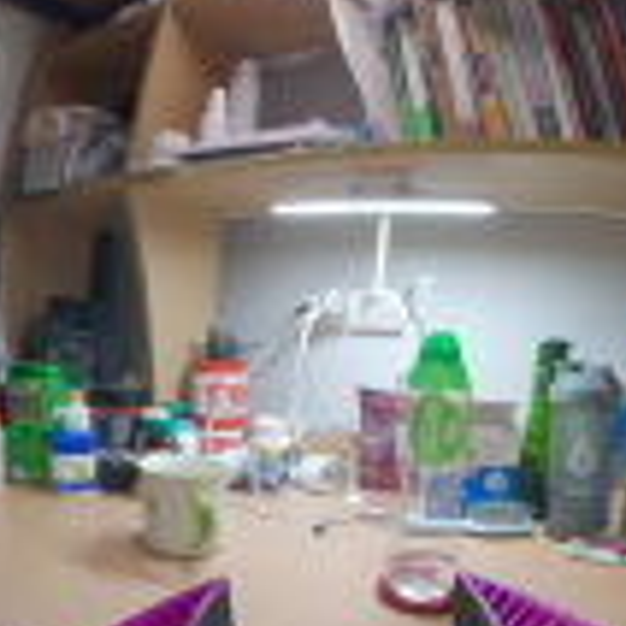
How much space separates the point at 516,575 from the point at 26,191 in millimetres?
988

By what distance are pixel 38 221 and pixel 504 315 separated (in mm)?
936

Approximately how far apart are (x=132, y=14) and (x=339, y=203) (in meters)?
0.560

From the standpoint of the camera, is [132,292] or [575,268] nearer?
[575,268]

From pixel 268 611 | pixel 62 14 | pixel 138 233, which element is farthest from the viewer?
pixel 62 14

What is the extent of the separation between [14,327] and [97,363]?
222 mm

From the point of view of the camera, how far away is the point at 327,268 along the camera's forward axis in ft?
3.196

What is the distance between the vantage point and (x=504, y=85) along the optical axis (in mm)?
569

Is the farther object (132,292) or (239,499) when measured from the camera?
(132,292)

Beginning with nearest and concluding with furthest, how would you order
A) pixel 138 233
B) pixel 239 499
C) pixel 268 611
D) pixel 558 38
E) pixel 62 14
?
pixel 268 611 < pixel 558 38 < pixel 239 499 < pixel 138 233 < pixel 62 14

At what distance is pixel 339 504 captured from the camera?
675mm

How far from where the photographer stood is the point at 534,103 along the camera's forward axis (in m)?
0.555

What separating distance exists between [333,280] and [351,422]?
0.269 m

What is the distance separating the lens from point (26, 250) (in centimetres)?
94.1

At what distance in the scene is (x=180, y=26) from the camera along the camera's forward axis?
0.783 meters

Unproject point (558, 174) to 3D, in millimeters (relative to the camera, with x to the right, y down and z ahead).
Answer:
(291, -177, 562)

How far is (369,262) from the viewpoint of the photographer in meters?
0.940

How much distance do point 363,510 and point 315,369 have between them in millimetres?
397

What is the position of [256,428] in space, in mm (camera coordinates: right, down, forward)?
(-81, 161, 717)

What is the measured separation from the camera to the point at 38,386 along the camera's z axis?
63.2 centimetres

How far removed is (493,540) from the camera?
21.59 inches

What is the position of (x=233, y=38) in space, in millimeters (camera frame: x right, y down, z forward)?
(-154, -521, 865)

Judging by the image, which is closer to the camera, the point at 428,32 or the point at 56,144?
the point at 428,32
